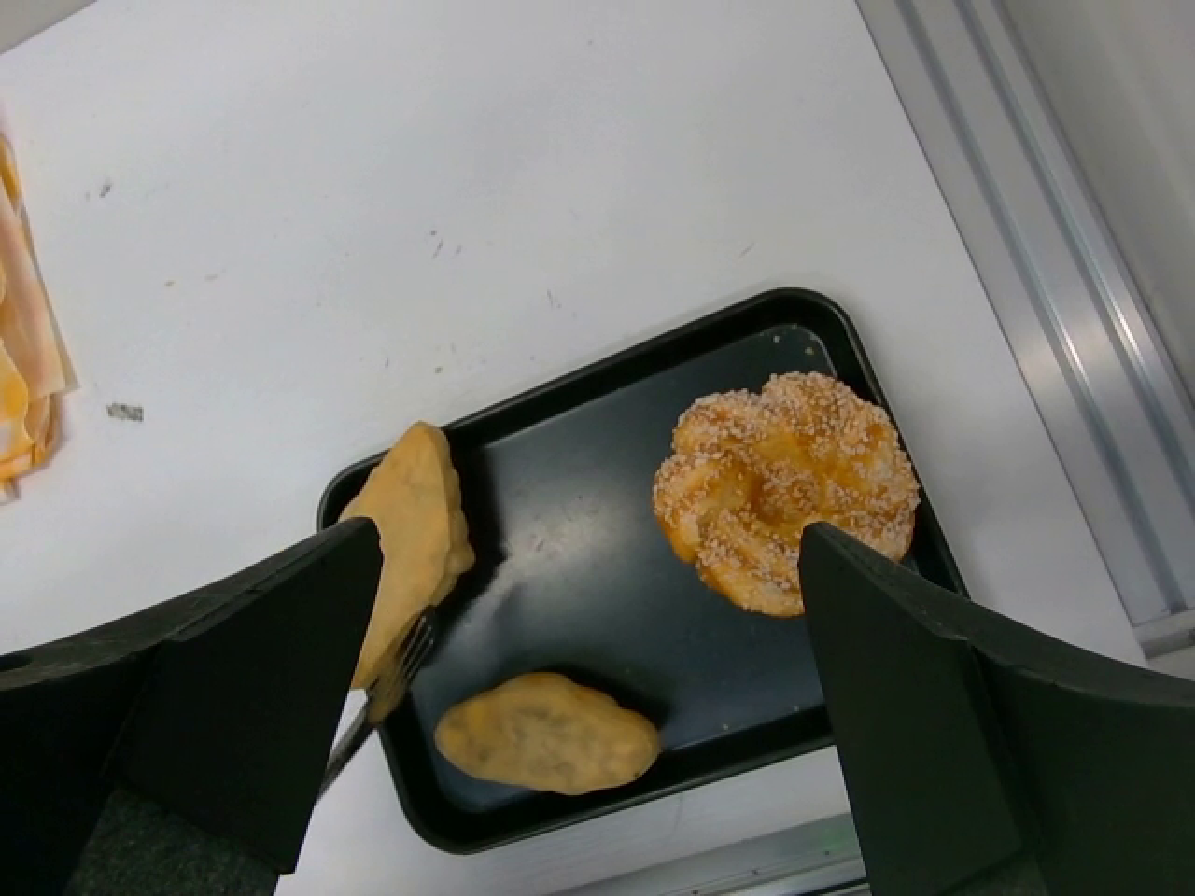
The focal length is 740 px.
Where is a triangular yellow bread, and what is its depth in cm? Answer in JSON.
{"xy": [407, 523], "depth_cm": 41.2}
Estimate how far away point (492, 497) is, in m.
0.452
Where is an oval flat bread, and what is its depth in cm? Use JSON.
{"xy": [546, 732], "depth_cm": 39.8}
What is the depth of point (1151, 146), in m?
0.399
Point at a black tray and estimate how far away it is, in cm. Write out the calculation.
Pixel: (579, 504)
Opposite edges: (571, 371), (699, 785)
Size in pixels = sqrt((699 - 571)**2 + (785 - 371)**2) = 433 px
True size ~ 24.0 cm
Distance = focal length * true size / size in pixels = 740 * 24.0 / 433 = 41.0 cm
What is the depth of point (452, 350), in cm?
46.8
